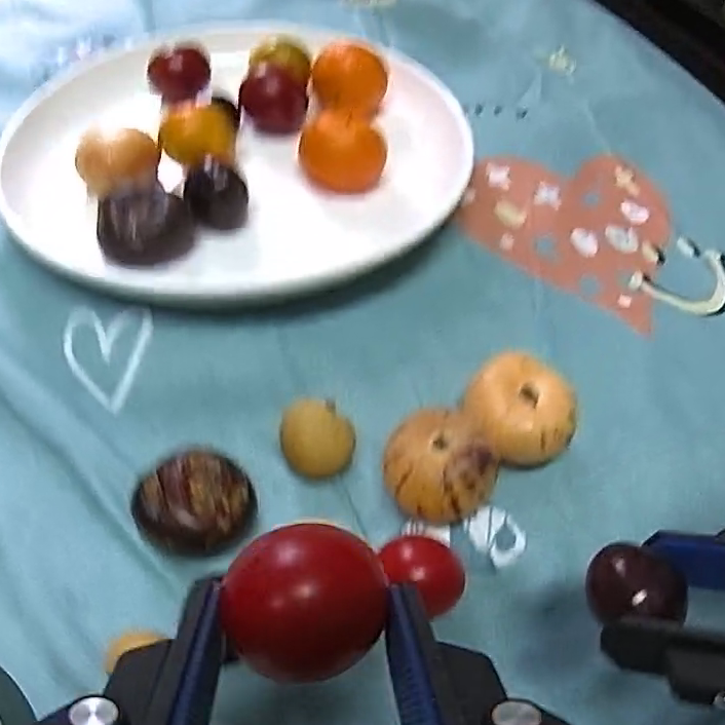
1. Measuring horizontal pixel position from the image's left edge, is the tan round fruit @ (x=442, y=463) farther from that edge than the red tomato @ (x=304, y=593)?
yes
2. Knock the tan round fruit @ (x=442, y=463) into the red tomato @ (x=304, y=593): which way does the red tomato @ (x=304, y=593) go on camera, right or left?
left
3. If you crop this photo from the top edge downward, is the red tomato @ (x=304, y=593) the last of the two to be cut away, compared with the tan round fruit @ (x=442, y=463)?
yes
